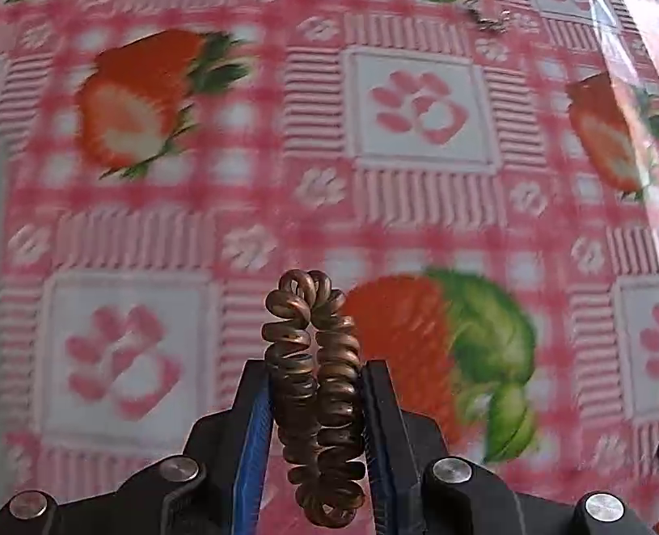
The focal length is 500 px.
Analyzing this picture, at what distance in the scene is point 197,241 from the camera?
7.73 inches

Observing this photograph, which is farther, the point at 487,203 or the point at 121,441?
the point at 487,203

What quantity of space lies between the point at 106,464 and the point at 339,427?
110 millimetres

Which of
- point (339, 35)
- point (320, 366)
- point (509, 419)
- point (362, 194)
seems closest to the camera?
point (320, 366)

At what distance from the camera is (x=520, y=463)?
18.5 centimetres

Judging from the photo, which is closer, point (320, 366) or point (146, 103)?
point (320, 366)

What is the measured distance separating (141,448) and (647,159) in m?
0.29

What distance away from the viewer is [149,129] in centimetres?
21.0

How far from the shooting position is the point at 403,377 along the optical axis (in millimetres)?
191

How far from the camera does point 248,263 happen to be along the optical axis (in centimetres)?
19.7

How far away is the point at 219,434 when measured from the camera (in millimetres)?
93

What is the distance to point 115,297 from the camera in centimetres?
18.6

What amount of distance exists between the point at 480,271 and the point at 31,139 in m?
0.22

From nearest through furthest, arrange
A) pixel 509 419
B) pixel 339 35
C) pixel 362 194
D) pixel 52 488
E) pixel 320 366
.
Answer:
pixel 320 366
pixel 52 488
pixel 509 419
pixel 362 194
pixel 339 35

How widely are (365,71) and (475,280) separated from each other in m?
0.12

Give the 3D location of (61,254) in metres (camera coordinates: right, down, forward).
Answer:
(-0.112, -0.005, 0.188)

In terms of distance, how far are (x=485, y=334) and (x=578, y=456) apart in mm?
71

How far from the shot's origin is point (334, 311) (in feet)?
0.40

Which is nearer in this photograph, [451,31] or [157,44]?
[157,44]

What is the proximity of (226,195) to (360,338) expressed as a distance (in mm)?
81

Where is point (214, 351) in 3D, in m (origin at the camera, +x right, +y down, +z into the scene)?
(-0.044, 0.032, 0.185)

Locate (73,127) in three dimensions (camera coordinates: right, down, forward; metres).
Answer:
(-0.120, -0.065, 0.206)

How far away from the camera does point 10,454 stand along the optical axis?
0.16 meters
